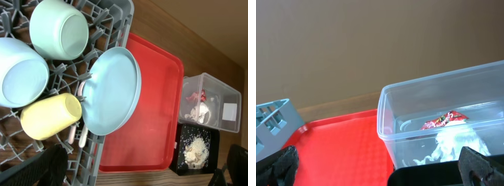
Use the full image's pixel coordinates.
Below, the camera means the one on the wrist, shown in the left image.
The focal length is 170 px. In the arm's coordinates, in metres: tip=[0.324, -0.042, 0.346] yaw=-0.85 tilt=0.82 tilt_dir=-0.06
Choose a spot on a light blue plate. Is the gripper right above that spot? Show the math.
Light blue plate: pixel (111, 90)
Spot straight below the gripper: (61, 121)
Error right in the image: about 0.099 m
Error up in the image: about 0.062 m
Image right, in the arm's axes = (cos(yaw), sin(yaw)) = (cos(-0.85), sin(-0.85)) = (0.660, -0.751)
Image up, in the arm's axes = (-sin(yaw), cos(yaw)) = (0.751, 0.660)
Move = error right * image right + error up * image up = 0.099 * (0.660, -0.751) + 0.062 * (0.751, 0.660) = (0.112, -0.033) m
Target = tip + move = (0.324, -0.042) + (0.112, -0.033) = (0.436, -0.075) m
Distance to move = sqrt(0.112^2 + (-0.033)^2) = 0.117 m
Lined up (within 0.02 m)? 0.117 >= 0.02, so no
